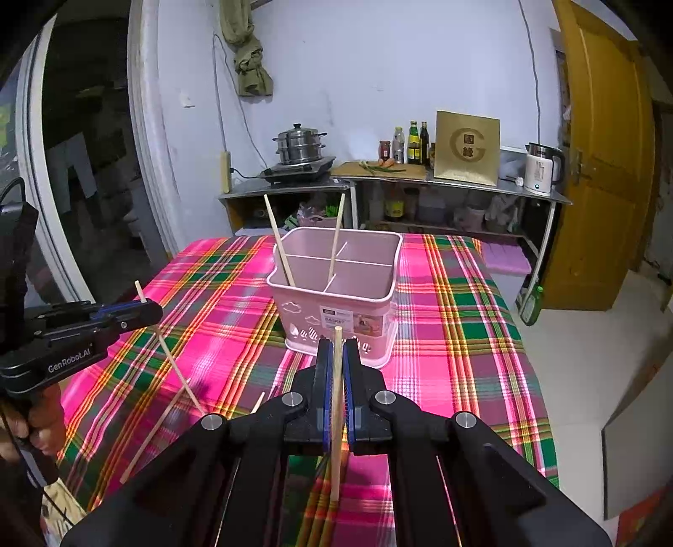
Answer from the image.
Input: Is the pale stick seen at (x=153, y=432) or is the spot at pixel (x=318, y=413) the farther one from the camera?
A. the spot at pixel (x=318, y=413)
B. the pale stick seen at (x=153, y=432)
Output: B
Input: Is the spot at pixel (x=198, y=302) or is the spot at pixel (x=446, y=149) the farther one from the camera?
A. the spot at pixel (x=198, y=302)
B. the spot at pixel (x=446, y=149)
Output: B
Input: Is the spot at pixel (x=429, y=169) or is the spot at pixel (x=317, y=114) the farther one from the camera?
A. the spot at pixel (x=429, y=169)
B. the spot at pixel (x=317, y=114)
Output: B
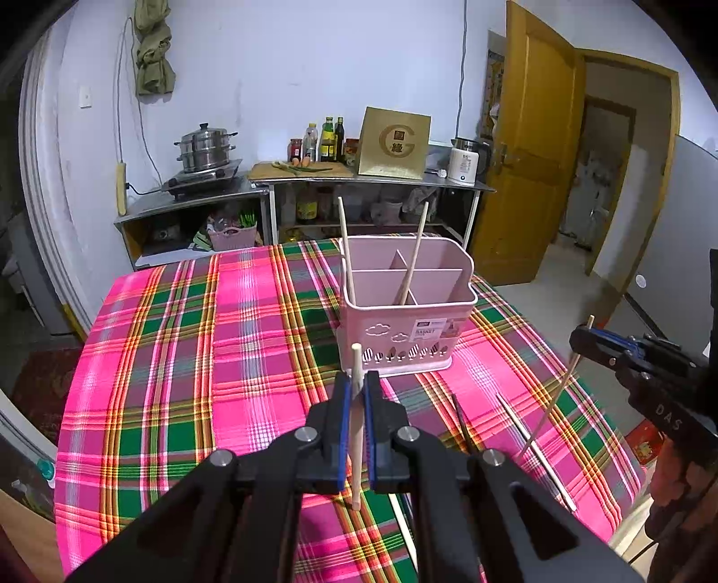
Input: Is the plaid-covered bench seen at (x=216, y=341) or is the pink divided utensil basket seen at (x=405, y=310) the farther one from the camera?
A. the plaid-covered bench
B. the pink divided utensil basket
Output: A
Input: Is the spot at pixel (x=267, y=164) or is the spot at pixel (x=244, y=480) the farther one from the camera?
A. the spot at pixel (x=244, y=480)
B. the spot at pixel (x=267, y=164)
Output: B
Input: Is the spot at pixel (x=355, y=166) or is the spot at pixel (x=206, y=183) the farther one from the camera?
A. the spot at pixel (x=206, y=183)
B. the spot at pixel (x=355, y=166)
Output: B
